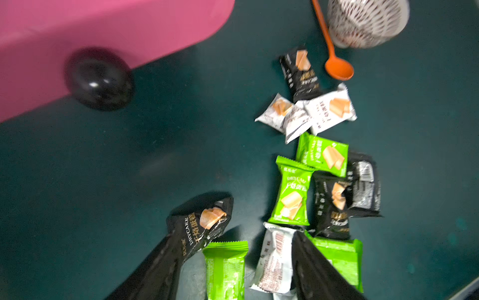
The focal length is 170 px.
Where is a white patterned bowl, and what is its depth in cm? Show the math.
Pixel: (355, 30)
Edge pixels: (328, 24), (406, 24)
Apparent size = 406 - 328 = 78 px
Real size ≈ 11.0 cm
Depth = focal length · real size / apparent size = 170 · 11.0 / 78 = 24.0 cm
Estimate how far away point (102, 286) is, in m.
0.180
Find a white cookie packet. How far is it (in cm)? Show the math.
Pixel: (330, 108)
Edge pixels: (321, 95), (333, 125)
Apparent size = √((333 - 321)² + (125 - 95)²) = 32 px
Real size ≈ 4.4 cm
Depth = focal length · real size / apparent size = 170 · 4.4 / 32 = 23.4 cm
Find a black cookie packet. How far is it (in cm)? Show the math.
Pixel: (363, 192)
Edge pixels: (360, 153), (363, 216)
Apparent size = √((363 - 360)² + (216 - 153)²) = 63 px
Real size ≈ 8.4 cm
Depth = focal length · real size / apparent size = 170 · 8.4 / 63 = 22.7 cm
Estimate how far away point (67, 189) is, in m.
0.190
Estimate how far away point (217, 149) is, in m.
0.222
